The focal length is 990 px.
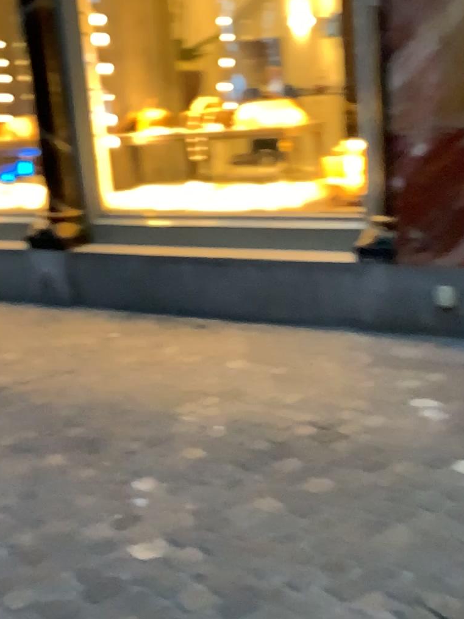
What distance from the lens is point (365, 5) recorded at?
4.14 m

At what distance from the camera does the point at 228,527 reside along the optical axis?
2.76m

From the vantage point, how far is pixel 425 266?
4.25 metres

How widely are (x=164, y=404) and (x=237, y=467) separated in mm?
711

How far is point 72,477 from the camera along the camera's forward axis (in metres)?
3.21

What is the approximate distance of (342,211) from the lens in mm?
4676

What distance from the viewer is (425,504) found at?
2.76m

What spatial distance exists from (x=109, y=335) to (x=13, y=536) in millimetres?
2006

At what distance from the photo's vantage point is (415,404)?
353cm

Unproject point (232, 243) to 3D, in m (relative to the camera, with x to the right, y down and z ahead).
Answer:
(0.00, -0.33, 4.88)

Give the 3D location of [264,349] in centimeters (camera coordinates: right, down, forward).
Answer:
(15, 18, 437)

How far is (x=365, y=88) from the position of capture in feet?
13.9

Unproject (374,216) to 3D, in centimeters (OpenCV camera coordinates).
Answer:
(63, -41, 437)

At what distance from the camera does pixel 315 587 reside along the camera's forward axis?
241 cm
